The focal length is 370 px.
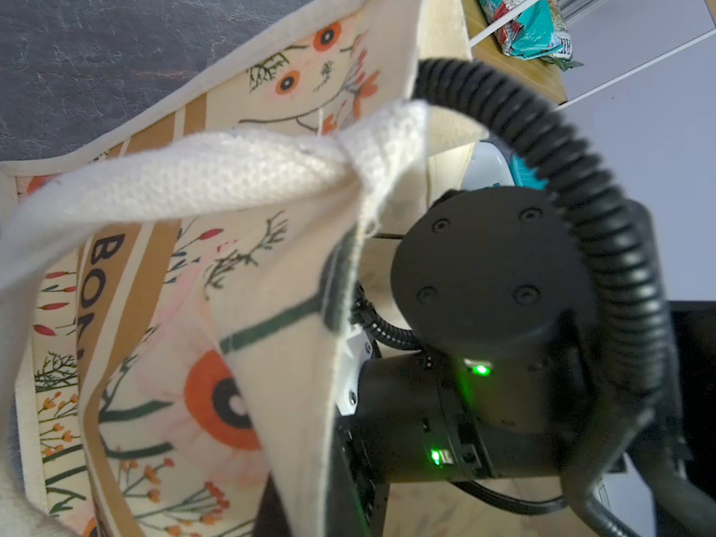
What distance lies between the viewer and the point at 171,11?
349 mm

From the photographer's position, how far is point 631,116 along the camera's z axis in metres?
0.72

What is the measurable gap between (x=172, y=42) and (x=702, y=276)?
0.83 m

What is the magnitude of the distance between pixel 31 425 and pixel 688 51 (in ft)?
3.15

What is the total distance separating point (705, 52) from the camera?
2.158 ft

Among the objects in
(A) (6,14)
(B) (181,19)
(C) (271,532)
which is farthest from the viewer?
(B) (181,19)

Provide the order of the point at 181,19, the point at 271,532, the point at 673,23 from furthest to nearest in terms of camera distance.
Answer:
the point at 673,23 > the point at 181,19 > the point at 271,532

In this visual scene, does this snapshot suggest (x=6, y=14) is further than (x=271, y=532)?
Yes

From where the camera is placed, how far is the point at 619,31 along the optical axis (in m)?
0.72

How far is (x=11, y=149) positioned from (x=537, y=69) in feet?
2.04

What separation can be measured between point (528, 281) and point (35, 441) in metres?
0.30

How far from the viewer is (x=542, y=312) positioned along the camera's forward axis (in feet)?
0.33

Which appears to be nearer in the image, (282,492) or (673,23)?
(282,492)

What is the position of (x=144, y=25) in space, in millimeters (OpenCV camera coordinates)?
(-210, -225, 327)

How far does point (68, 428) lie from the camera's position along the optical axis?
0.23 meters

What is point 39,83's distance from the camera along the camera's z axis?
25.6cm

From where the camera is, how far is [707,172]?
0.67m

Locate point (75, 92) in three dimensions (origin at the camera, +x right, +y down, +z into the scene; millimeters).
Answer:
(-239, -139, 274)

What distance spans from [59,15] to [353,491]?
408 mm

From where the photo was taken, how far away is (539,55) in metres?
0.51

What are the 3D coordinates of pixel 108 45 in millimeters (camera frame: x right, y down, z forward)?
(-228, -192, 300)

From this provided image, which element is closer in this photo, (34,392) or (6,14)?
(34,392)

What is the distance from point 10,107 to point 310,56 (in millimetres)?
284
